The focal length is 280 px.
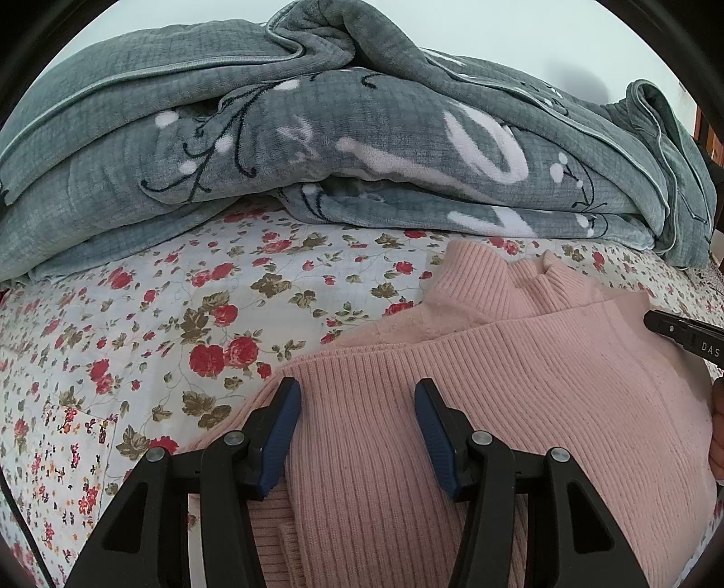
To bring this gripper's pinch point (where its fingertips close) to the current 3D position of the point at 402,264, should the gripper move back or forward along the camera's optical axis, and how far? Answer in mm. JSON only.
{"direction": "forward", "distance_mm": 66}

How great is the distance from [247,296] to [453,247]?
5.49 inches

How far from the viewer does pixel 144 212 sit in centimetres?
18.0

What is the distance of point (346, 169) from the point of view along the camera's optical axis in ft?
0.629

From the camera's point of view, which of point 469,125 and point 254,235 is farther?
point 254,235

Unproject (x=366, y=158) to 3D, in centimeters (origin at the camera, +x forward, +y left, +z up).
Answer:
(18.2, -0.7, 11.4)

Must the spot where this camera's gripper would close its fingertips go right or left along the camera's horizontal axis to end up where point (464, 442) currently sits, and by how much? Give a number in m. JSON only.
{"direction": "right", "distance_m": 0.033}

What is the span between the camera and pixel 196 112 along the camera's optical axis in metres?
0.151

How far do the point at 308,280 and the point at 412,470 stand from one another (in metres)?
0.135

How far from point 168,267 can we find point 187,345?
3.75 inches

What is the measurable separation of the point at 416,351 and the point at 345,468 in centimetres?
6.5

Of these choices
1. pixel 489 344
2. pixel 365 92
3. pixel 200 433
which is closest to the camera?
pixel 200 433

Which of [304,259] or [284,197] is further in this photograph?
[284,197]

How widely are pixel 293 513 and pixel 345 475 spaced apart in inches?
0.97

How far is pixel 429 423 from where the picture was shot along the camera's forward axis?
0.093 meters

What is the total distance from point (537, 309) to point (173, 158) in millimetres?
289

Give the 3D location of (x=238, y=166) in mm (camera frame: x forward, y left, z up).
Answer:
(173, 89, 110)

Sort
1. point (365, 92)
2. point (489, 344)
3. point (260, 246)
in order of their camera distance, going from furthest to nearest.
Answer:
point (260, 246) → point (365, 92) → point (489, 344)

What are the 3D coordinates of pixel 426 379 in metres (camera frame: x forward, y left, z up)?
(0.110, -0.028, -0.027)

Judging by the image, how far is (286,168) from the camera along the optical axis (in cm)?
18.4

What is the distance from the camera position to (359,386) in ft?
0.389

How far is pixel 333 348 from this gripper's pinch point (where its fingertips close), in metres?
0.024

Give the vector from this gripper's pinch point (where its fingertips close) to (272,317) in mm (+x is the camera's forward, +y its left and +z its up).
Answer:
(34, 52, 33)

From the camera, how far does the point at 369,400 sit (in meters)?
0.114

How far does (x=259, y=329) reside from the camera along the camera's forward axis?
0.517 feet

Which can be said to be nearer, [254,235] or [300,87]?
[300,87]

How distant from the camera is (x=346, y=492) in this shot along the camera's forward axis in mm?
85
